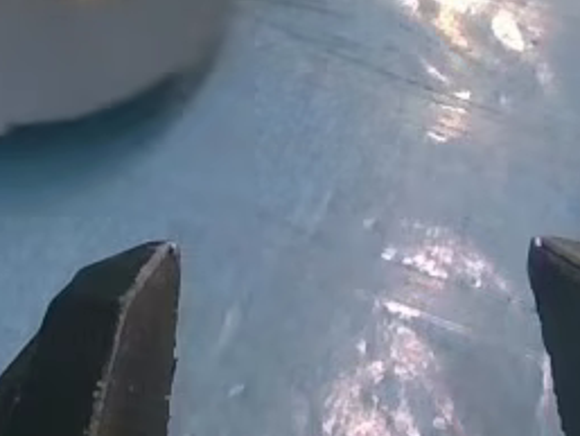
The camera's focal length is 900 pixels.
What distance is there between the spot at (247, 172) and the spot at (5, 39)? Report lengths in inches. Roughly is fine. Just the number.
2
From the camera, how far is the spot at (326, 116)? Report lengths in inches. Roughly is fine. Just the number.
6
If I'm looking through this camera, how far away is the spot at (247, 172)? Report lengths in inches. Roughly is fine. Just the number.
6
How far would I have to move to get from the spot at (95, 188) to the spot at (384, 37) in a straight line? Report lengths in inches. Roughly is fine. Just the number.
3
